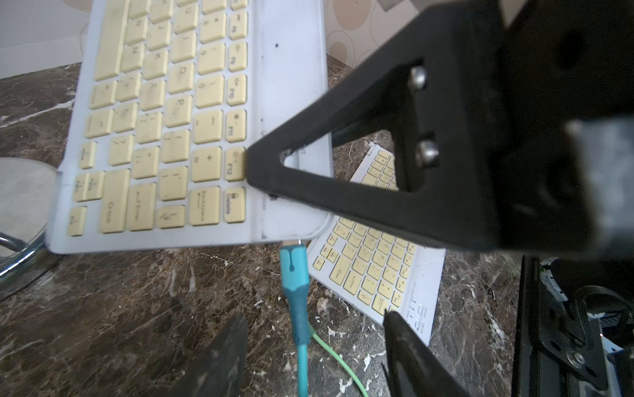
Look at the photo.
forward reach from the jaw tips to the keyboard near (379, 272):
0.128m
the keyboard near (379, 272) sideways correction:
Right: 0.075m
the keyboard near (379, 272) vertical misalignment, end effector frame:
Down: 0.096m
